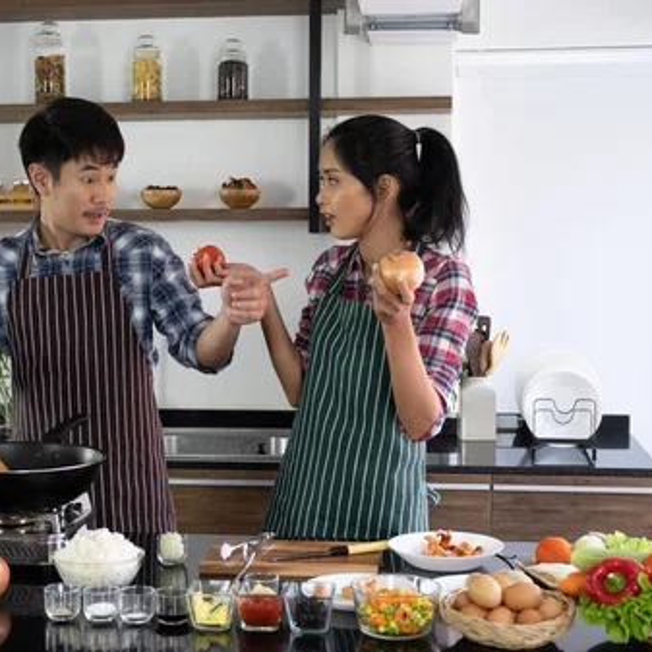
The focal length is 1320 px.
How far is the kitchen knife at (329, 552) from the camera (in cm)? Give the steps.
Edges: (268, 558), (389, 545)
Real size across the view ≈ 22.3 cm
Apparent size = √((389 - 268)² + (558 - 545)²) = 122 px
Distance from the camera = focal length · real size / apparent size = 1320 · 22.3 / 122 = 241.3 cm
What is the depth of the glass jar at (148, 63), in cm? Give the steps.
Edges: (146, 34), (146, 101)
Real size across the view ≈ 21.5 cm
Apparent size = 101 - 34 = 67 px
Distance from the camera = focal length · real size / apparent size = 1320 · 21.5 / 67 = 423.6 cm
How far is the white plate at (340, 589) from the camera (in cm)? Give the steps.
Edges: (306, 582), (375, 574)
Real size across the view ≈ 11.5 cm
Apparent size = √((375 - 306)² + (582 - 574)²) = 69 px
Distance from the camera = focal length · real size / apparent size = 1320 · 11.5 / 69 = 220.0 cm
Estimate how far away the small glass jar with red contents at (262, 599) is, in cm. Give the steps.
Edges: (259, 573), (259, 633)
Real size across the view ≈ 9.2 cm
Apparent size = 633 - 573 = 60 px
Distance from the camera = focal length · real size / apparent size = 1320 · 9.2 / 60 = 202.4 cm
